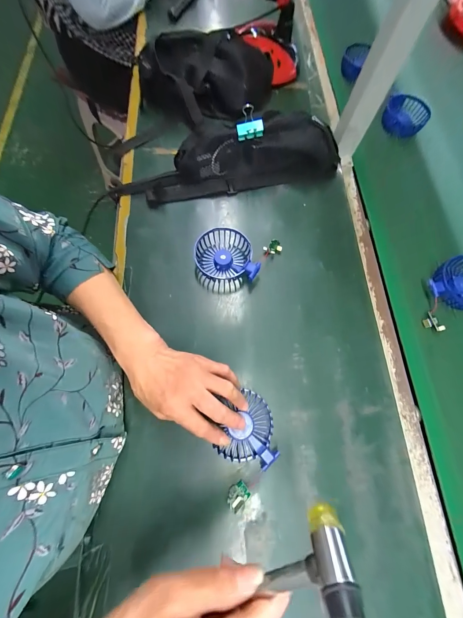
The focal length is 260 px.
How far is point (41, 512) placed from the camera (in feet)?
0.725

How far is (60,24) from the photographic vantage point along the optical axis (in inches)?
27.20

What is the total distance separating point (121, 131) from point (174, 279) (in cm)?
80.9

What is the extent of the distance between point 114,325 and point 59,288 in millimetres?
86

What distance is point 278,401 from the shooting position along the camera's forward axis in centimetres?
36.5

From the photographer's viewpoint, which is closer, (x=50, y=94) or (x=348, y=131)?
(x=348, y=131)

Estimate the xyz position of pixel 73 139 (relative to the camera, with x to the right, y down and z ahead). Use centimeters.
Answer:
(-70.1, -75.4, 115.9)

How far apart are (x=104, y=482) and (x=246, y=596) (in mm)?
195

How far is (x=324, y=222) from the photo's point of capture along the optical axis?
434 mm

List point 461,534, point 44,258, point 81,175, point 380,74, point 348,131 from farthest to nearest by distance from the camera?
1. point 81,175
2. point 461,534
3. point 348,131
4. point 380,74
5. point 44,258

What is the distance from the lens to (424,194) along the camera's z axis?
2.547 ft

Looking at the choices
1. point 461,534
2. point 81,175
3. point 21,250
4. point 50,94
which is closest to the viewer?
point 21,250

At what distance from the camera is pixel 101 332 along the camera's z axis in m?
0.319

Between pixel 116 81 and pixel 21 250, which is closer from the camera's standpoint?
pixel 21 250

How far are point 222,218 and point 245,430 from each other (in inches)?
13.46

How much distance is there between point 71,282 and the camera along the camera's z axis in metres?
0.330

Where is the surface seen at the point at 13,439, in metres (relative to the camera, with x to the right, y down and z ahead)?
(-0.170, 0.102, 0.206)

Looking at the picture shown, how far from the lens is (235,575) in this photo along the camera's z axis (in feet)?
0.646

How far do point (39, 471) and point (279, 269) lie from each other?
37.9 cm

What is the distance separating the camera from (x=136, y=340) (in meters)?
0.323

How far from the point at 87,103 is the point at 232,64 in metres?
0.680

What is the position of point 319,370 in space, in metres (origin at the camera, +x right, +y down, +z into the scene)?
(0.129, 0.089, 0.375)

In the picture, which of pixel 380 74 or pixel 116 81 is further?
pixel 116 81
